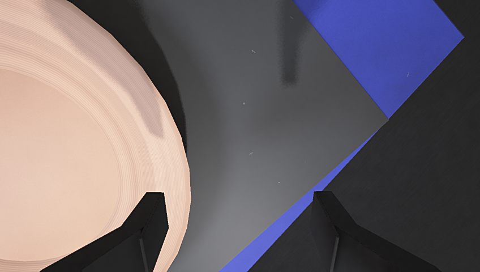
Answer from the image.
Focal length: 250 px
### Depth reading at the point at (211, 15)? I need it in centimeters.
14.3

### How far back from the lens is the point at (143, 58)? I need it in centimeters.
14.6

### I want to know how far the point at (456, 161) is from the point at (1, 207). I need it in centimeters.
124.0

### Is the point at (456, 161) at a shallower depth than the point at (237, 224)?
No

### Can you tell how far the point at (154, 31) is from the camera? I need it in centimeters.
14.3

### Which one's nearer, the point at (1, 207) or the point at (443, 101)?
point at (1, 207)

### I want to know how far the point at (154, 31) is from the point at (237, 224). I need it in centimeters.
14.3

